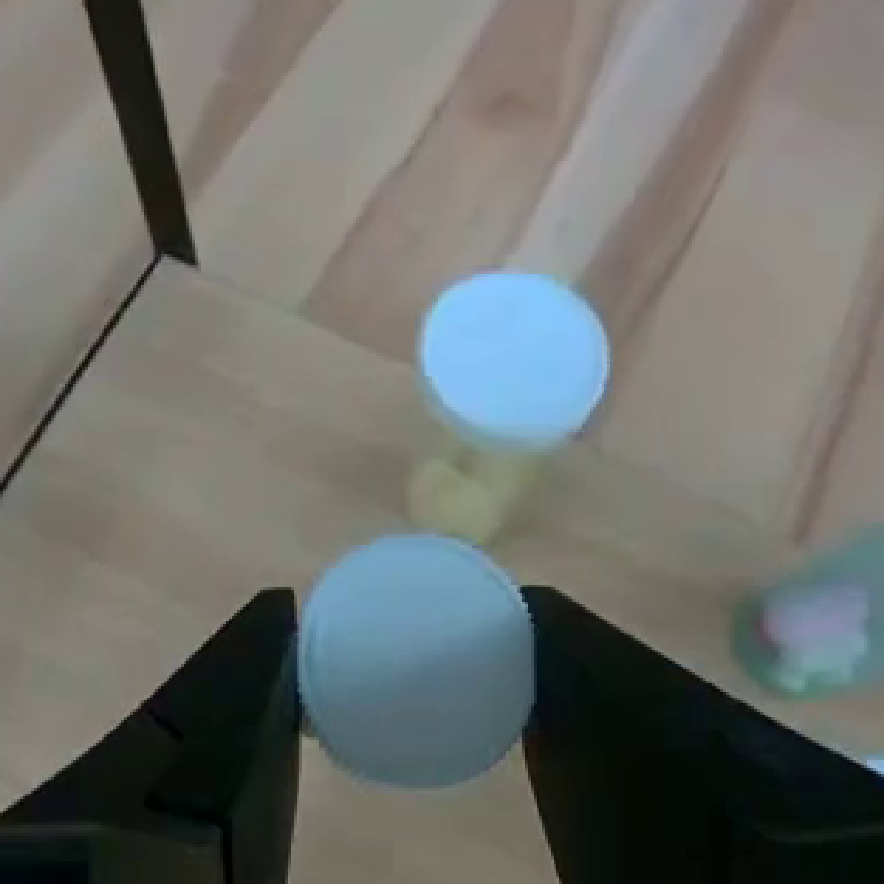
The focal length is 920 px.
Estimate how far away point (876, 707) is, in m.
0.212
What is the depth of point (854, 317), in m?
0.254
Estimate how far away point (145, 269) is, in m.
0.253
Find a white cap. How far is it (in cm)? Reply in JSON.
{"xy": [413, 628], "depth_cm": 9.4}
